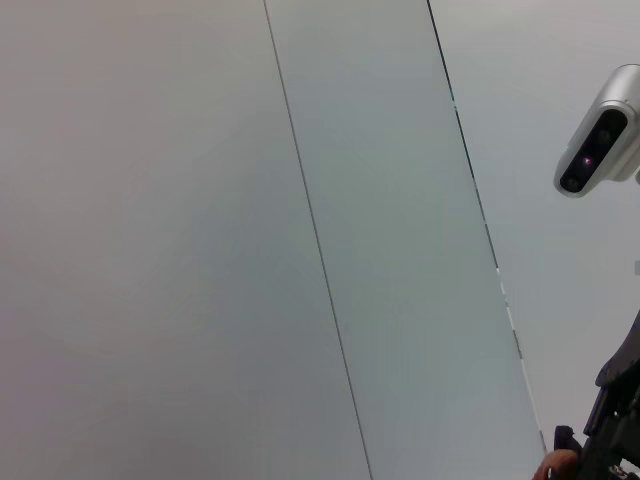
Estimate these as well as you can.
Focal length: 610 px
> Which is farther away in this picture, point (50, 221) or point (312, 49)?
point (312, 49)
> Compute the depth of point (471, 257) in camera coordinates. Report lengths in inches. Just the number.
36.2
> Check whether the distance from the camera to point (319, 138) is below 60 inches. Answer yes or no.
yes
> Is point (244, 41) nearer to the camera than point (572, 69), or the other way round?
point (244, 41)
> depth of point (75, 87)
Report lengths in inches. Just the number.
20.5
